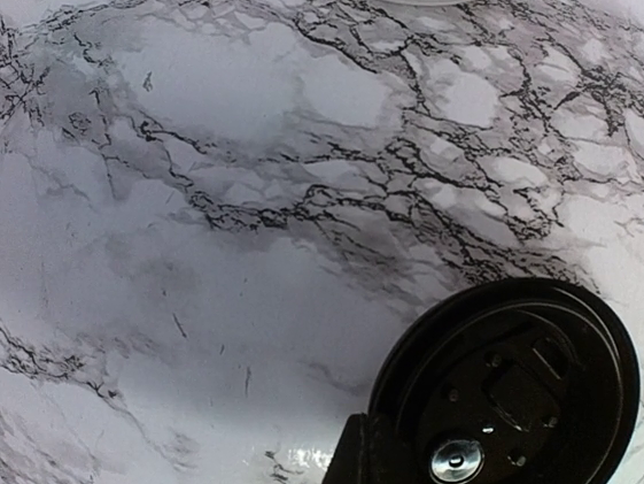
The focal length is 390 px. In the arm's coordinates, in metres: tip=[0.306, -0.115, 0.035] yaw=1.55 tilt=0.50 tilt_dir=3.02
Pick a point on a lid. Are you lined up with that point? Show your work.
Lid: at (517, 371)
Where the gripper would land: (364, 391)
Offset right in the picture ≈ 0.048 m
Offset up in the picture ≈ 0.008 m
Picture right, in the arm's axes = (cos(yaw), sin(yaw)) = (cos(1.55), sin(1.55)) = (0.021, 1.000)
Picture up, in the arm's axes = (-sin(yaw), cos(yaw)) = (-1.000, 0.021)
Move = offset right · picture right + offset up · picture up = 0.048 · (0.021, 1.000) + 0.008 · (-1.000, 0.021) = (-0.007, 0.048) m
Target = tip + move = (0.306, -0.115) + (-0.007, 0.048) = (0.299, -0.067) m
Distance to move = √((-0.007)² + 0.048²) = 0.049 m
Lined up (within 0.02 m)? 0.049 ≥ 0.02, so no
